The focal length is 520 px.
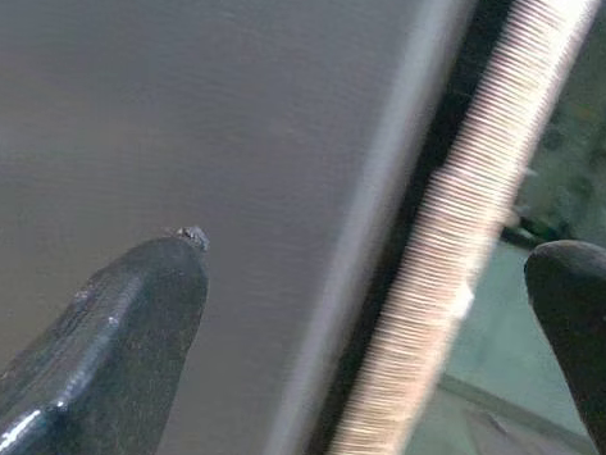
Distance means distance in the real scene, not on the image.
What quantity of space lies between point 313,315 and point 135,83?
0.087 meters

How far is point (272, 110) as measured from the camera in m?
0.145

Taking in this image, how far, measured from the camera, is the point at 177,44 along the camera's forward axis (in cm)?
14.7

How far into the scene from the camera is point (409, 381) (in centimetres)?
15.8

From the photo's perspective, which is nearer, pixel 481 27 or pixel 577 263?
pixel 577 263

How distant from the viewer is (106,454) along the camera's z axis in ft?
0.211

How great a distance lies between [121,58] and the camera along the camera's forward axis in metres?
0.153

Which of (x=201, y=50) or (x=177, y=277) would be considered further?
(x=201, y=50)

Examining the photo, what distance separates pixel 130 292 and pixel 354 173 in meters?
0.085

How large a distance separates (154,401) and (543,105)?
0.386 feet

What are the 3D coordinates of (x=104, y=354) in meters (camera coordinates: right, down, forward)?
(-0.023, 0.015, 0.063)

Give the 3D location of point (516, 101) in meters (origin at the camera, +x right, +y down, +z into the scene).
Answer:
(0.057, -0.033, 0.133)

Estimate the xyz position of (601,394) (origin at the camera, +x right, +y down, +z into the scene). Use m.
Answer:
(0.044, 0.025, 0.076)

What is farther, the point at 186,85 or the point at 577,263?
the point at 186,85

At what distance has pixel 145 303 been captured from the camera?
0.239ft

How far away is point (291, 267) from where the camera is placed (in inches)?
6.11

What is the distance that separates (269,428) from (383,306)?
0.185 feet

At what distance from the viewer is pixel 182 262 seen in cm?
8.8

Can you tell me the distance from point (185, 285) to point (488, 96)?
9.3 cm

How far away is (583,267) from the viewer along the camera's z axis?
8.0 cm

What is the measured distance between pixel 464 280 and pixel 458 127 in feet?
0.145
